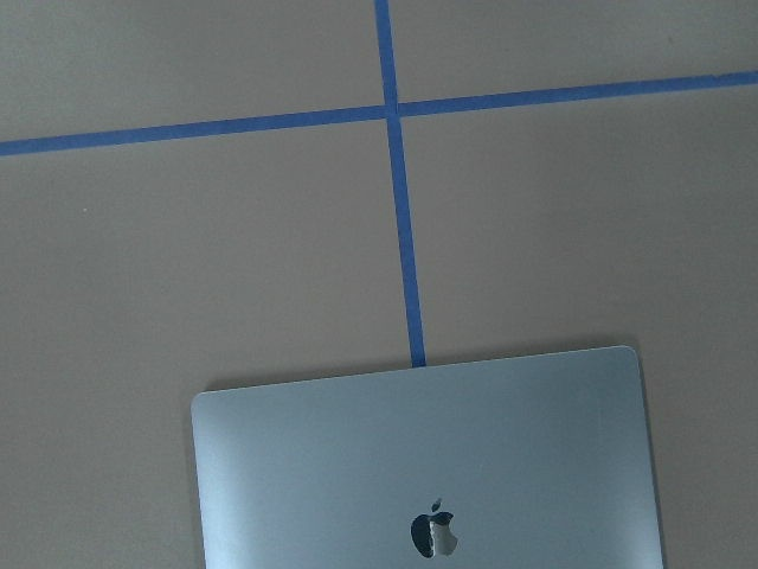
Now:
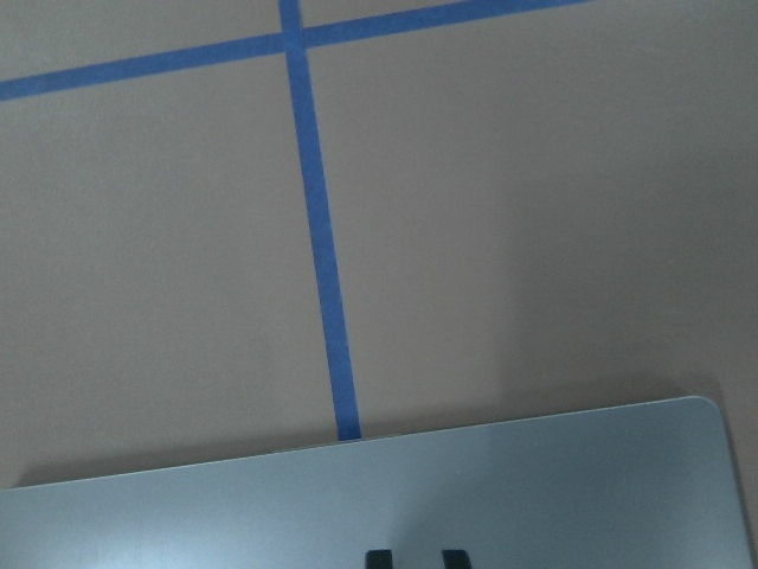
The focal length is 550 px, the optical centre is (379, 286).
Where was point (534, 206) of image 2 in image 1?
[538, 229]
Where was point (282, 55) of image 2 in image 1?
[384, 120]
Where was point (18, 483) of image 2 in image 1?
[207, 389]
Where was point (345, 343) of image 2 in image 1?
[418, 308]
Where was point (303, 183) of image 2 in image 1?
[395, 205]
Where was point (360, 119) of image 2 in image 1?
[432, 166]
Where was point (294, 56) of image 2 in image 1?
[392, 121]
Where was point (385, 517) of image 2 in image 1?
[441, 412]
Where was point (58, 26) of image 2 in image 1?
[231, 87]
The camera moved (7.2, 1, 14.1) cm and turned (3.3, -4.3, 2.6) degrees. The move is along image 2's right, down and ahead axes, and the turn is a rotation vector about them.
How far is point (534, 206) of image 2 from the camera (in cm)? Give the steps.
Same point in image 1: (538, 229)
Lens distortion: small
Corrected for the turn = (538, 229) rotated by (-3.3, 4.3, -2.6) degrees = (581, 252)
Disparity in x = 581 − 534 = 47 px
Pixels from centre = 581 − 379 = 202 px
Depth = (focal length × move right − pixels from centre × move ahead) / disparity = (550 × 7.2 − 202 × 14.1) / 47 = (3960 − 2848.2) / 47 = 1111.8 / 47 = 23.7 cm
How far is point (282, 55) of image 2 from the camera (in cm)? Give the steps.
Same point in image 1: (384, 120)
Lens distortion: small
Corrected for the turn = (384, 120) rotated by (-3.3, 4.3, -2.6) degrees = (418, 153)
Disparity in x = 418 − 282 = 136 px
Pixels from centre = 418 − 379 = 39 px
Depth = (focal length × move right − pixels from centre × move ahead) / disparity = (550 × 7.2 − 39 × 14.1) / 136 = (3960 − 549.9) / 136 = 3410.1 / 136 = 25.1 cm
